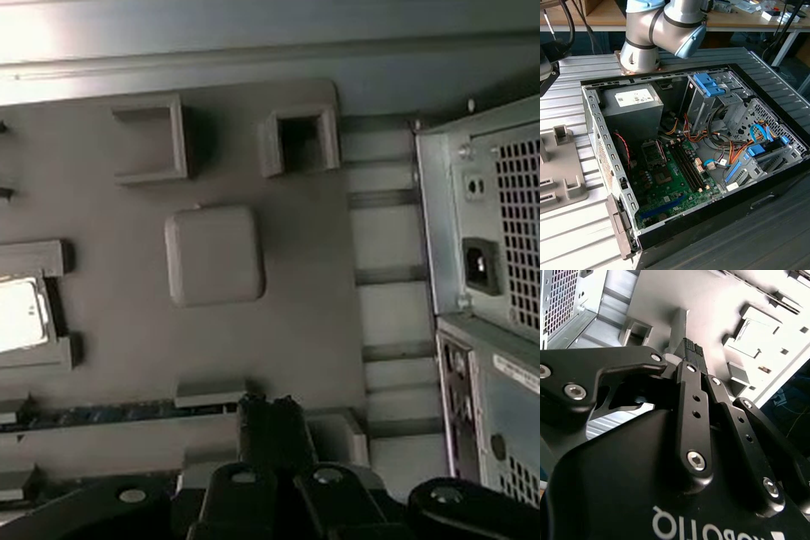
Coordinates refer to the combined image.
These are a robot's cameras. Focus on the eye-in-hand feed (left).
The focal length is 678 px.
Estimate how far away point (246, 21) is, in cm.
35.3
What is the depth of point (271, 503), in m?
0.10
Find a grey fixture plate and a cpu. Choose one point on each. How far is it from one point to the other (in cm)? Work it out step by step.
Grey fixture plate: pixel (106, 343), depth ≈ 34.1 cm
Cpu: pixel (11, 317), depth ≈ 32.9 cm
Difference across the image ≈ 4.7 cm
Depth difference = 34.1 - 32.9 = 1.2 cm
Total distance = √(difference across the image² + depth difference²) = √(4.7² + 1.2²) = 4.9 cm
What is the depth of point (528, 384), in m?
0.24
